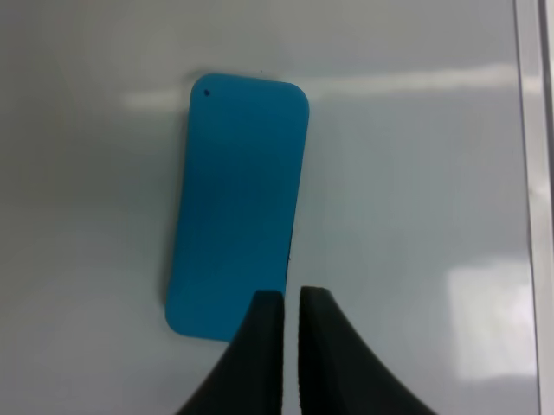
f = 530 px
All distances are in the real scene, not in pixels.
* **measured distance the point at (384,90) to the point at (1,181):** 181 millimetres
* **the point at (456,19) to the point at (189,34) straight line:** 121 millimetres
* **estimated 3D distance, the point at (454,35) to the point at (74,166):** 183 millimetres
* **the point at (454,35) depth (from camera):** 239 millimetres
